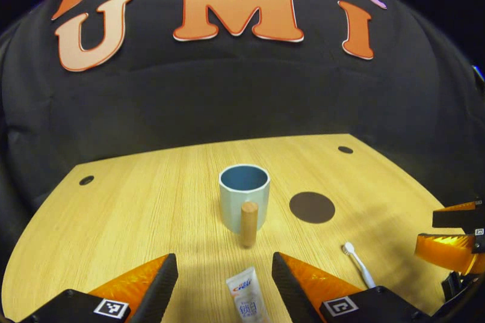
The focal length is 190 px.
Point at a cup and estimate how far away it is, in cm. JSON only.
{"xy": [243, 178], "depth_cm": 34.2}
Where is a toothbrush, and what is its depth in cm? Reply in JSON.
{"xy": [347, 248], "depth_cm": 24.5}
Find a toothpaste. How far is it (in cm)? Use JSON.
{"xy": [248, 296], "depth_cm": 19.5}
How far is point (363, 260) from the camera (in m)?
0.229
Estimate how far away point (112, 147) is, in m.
0.613
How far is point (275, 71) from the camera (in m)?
0.484
